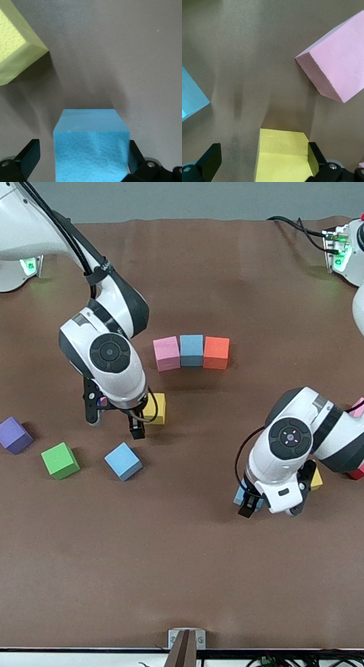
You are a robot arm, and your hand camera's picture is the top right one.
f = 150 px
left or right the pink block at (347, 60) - right
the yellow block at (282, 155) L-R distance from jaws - right: 1.9 centimeters
